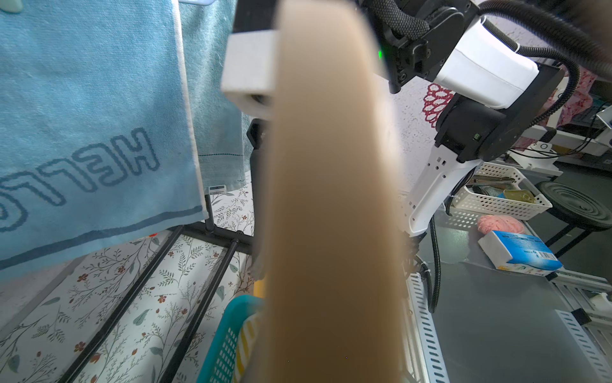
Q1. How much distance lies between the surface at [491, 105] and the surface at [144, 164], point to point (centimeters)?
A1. 40.4

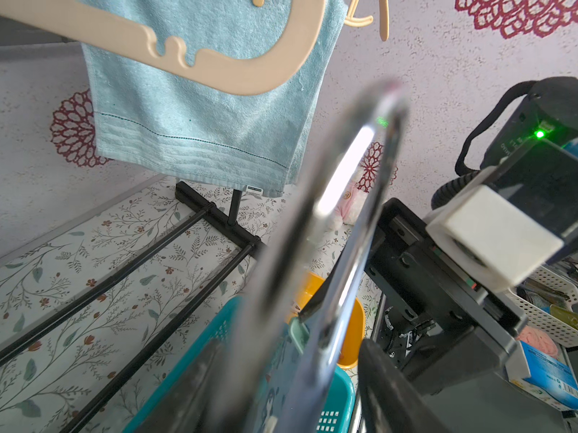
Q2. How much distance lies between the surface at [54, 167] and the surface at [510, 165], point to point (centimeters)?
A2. 70.0

